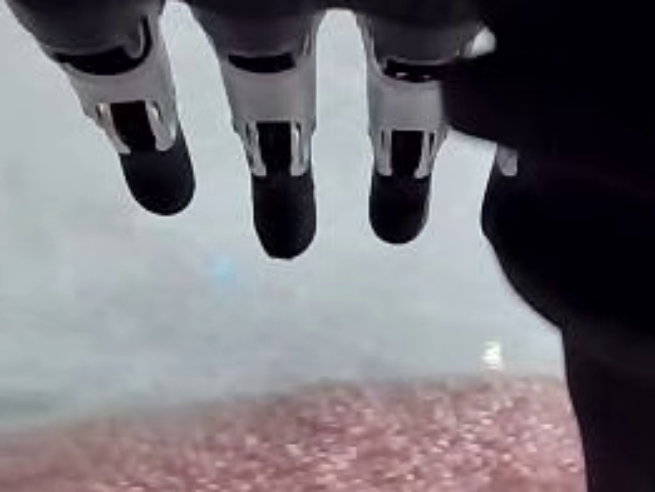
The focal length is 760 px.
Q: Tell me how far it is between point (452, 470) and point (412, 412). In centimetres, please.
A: Approx. 1.7cm
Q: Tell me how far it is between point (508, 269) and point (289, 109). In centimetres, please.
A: Approx. 9.3cm
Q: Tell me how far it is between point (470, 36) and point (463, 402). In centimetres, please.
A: Approx. 8.4cm
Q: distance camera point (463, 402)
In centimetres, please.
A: Approx. 17.2cm
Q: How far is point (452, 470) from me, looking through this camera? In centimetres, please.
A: Approx. 15.8cm
